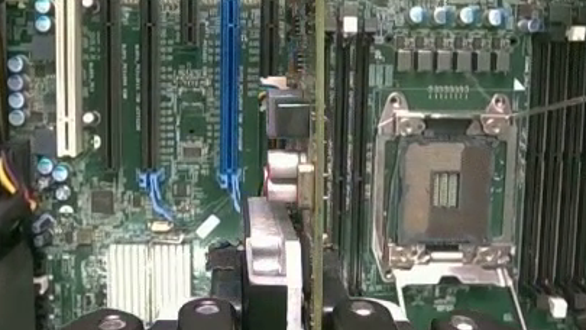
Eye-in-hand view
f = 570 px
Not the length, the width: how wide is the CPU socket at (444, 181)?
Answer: 7.8cm
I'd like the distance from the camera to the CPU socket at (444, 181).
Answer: 30.6cm
